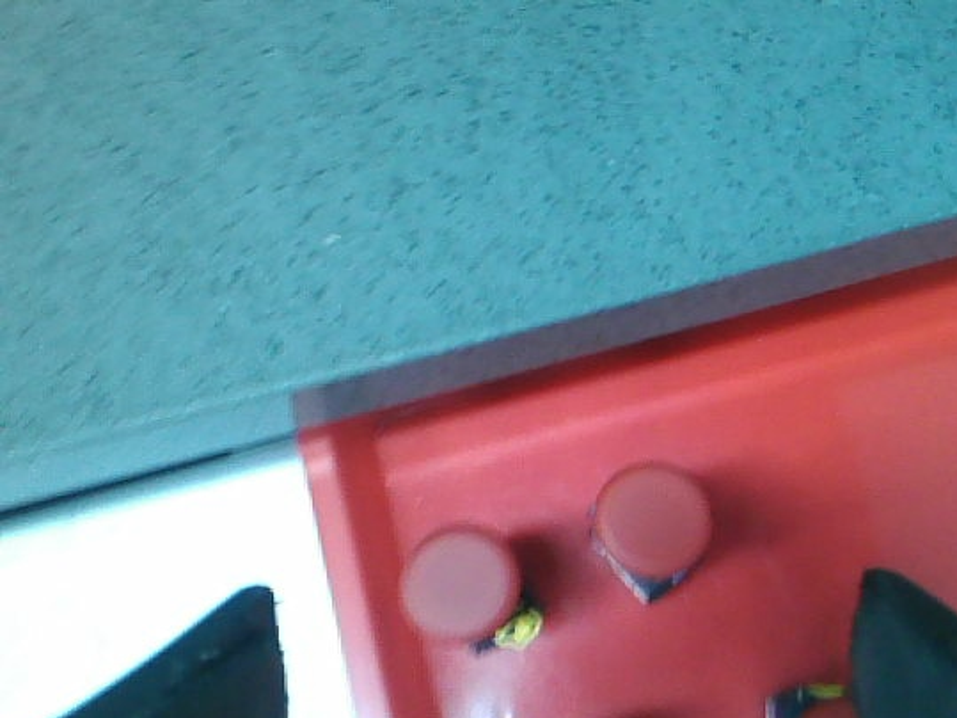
is the red tray seen at <929, 422> on the gripper's right side
Answer:
Yep
